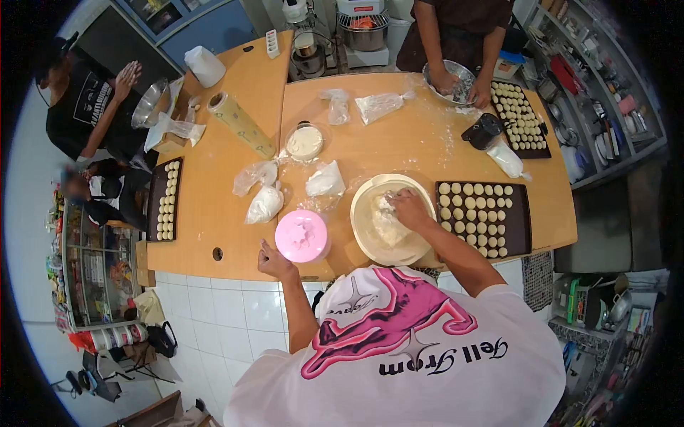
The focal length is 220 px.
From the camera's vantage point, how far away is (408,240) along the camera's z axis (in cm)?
59.6

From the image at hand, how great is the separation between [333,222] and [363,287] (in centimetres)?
27.5

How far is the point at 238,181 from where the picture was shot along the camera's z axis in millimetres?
650

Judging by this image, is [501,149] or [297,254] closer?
[297,254]

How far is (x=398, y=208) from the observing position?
1.760 feet

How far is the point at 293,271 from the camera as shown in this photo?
48.0 centimetres

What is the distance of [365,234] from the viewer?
24.19 inches

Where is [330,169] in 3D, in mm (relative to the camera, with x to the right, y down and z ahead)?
(-32, -127, 595)

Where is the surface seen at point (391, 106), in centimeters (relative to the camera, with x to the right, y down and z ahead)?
(16.0, -35.4, 64.1)

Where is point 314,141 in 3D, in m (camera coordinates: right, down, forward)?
(-0.085, -0.226, 0.647)

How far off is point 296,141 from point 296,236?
1.109 feet

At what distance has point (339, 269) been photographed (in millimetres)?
606

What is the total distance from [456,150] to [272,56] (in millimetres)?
876

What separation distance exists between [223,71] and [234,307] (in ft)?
4.858

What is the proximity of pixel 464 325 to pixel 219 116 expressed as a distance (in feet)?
1.979

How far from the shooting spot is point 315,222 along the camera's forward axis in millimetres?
481

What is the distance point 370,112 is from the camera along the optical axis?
2.172 feet

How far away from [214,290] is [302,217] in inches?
53.03

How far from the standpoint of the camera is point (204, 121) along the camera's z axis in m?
0.772

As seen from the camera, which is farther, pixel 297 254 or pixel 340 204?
pixel 340 204
